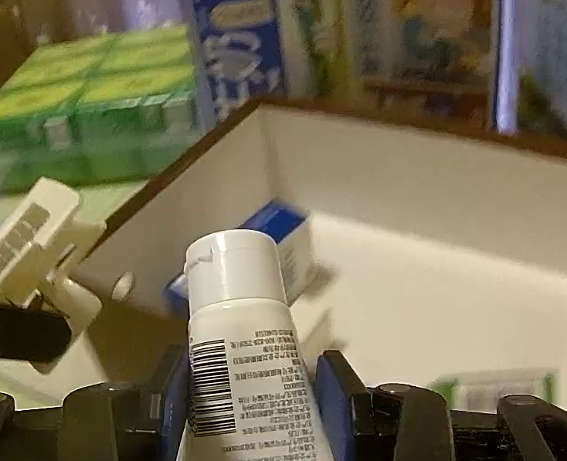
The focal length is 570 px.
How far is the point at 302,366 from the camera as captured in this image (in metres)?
0.134

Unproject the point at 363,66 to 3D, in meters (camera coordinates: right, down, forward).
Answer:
(0.068, -0.138, 0.472)

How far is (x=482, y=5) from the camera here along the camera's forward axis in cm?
40.2

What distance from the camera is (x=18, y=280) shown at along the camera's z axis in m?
0.192

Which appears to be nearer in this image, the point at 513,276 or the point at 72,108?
the point at 513,276

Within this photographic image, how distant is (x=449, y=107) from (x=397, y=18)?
3.48 inches

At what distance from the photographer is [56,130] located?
0.568 meters

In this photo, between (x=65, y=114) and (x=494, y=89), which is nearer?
(x=494, y=89)

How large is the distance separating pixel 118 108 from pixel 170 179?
189mm

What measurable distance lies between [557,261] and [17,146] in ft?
1.777

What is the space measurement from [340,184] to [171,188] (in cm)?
15.6

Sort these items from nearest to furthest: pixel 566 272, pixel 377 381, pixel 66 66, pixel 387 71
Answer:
pixel 377 381 < pixel 566 272 < pixel 387 71 < pixel 66 66

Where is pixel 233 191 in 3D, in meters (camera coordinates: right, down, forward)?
(-0.042, -0.033, 0.486)

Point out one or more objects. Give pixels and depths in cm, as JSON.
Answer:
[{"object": "cap", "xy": [234, 269], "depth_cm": 14.3}, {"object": "clip", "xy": [25, 246], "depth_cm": 19.6}]

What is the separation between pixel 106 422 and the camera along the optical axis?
0.082 m

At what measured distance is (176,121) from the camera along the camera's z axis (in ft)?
1.863

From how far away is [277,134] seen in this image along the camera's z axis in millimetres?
498

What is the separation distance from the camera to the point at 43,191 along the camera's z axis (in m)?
0.214
